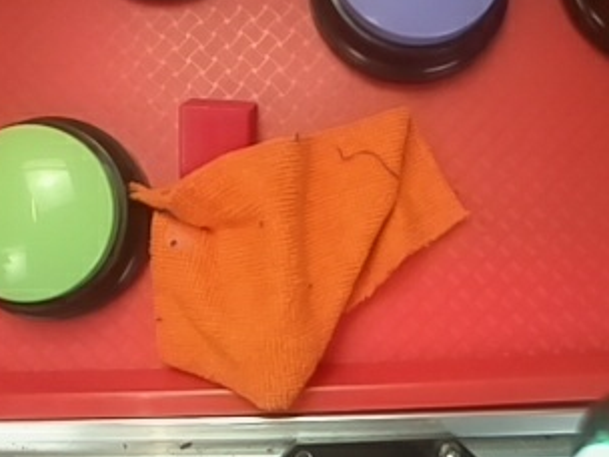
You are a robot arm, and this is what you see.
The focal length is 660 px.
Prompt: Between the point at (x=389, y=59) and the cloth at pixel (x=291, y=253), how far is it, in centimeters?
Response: Around 9.6 centimeters.

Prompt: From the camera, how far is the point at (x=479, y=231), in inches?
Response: Around 11.7 inches.

